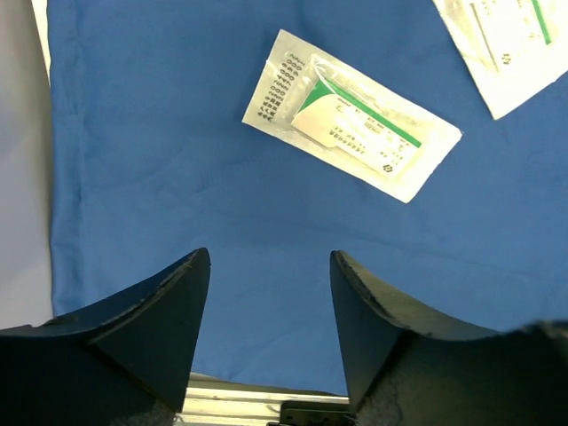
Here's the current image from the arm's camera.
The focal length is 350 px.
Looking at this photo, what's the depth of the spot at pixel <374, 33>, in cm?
20.3

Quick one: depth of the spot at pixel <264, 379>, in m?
0.345

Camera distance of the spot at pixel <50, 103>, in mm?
226

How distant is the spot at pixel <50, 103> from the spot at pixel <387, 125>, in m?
0.220

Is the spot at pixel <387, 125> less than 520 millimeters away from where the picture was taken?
Yes.

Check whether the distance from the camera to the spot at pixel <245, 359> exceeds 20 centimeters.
Yes.

